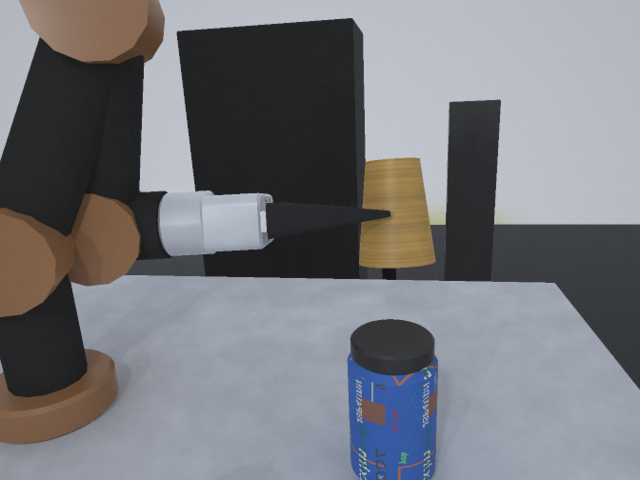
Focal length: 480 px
Q: Which is at a greater distance from the camera, the jar at (392, 401) or the point at (68, 359)?
A: the jar at (392, 401)
B: the point at (68, 359)
A: B
Q: If I'm looking through this camera, how far away is the point at (596, 348)?
A: 99.8 centimeters
B: 31.1 centimeters
C: 17.3 centimeters
D: 55.7 centimeters
A: D
Q: How much distance separates the camera from the cup at (405, 219)?
A: 47.1 centimeters
B: 24.0 centimeters
A: A
Q: Compared with the point at (418, 398), is the point at (407, 182) farther from the camera?
A: Yes
B: No
A: A
Q: the depth at the point at (366, 374)?
A: 24.2 centimeters
B: 34.5 centimeters
A: B
